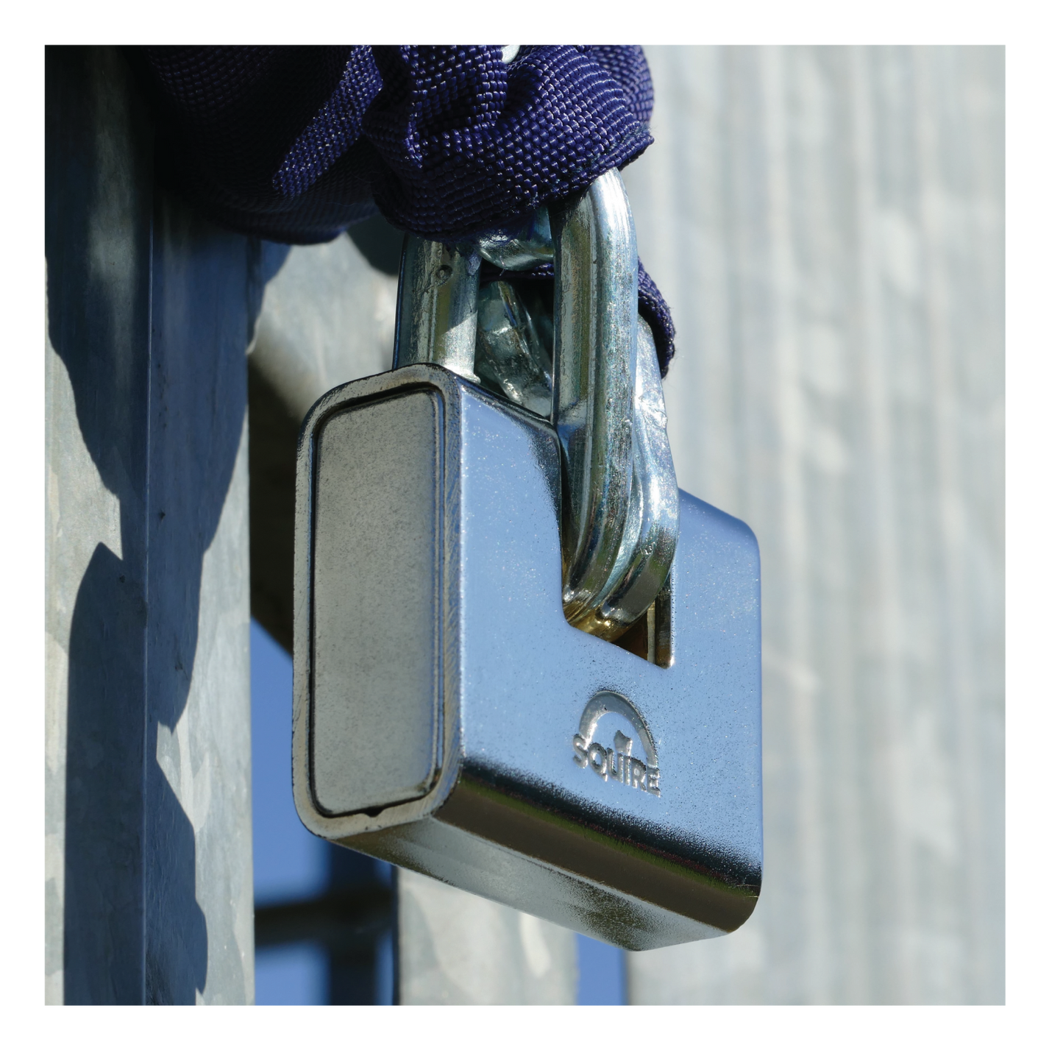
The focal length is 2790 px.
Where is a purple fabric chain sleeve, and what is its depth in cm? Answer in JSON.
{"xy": [394, 133], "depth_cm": 38.2}
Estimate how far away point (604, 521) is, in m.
0.37
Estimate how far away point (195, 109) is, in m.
0.41
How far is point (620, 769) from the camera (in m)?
0.36
